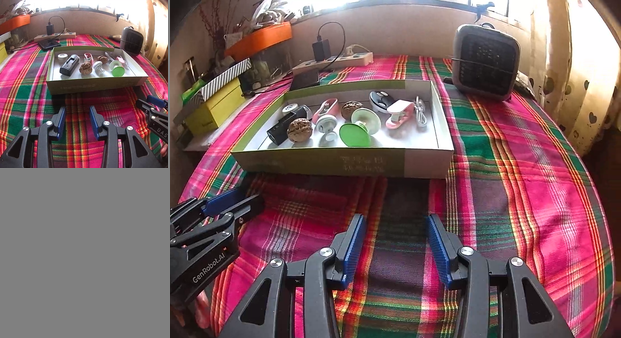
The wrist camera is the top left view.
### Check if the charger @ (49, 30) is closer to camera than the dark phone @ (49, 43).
No

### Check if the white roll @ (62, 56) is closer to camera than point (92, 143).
No

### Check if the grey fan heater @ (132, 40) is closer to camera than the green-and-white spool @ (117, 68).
No

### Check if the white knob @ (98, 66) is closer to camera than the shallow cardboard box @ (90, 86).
No

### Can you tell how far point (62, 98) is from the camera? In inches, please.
~5.5 in

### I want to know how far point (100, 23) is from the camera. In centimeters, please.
~47.1 cm

